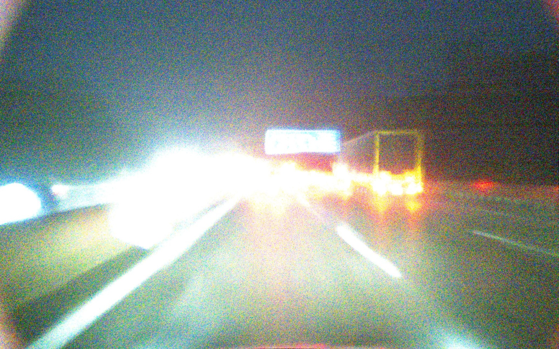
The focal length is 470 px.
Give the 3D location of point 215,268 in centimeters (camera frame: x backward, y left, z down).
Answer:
(-762, 112, 149)

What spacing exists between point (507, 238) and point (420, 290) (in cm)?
626

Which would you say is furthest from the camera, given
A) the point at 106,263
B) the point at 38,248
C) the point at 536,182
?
the point at 536,182

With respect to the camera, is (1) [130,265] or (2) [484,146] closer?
(1) [130,265]

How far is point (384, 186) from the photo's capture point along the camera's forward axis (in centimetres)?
2601

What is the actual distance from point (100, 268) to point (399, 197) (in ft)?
68.4

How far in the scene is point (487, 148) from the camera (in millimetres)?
46524

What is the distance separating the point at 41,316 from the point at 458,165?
48.9 meters

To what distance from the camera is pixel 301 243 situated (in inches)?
414

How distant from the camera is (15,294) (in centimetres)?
524

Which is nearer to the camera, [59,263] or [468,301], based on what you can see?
[468,301]

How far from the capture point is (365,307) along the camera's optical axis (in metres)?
5.43

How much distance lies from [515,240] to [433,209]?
14882mm

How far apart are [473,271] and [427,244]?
2.58 metres

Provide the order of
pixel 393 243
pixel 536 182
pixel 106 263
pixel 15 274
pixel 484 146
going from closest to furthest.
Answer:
pixel 15 274
pixel 106 263
pixel 393 243
pixel 536 182
pixel 484 146

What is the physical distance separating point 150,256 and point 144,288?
1864mm

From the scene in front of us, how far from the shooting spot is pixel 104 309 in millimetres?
5308

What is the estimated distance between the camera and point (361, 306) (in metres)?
5.50

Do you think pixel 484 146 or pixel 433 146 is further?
pixel 484 146

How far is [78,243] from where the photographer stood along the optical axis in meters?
7.34

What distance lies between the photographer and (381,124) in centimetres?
2598

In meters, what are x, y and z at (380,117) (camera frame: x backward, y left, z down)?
(-25.99, -5.35, -2.84)

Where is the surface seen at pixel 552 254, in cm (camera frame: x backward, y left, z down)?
(-941, -538, 159)
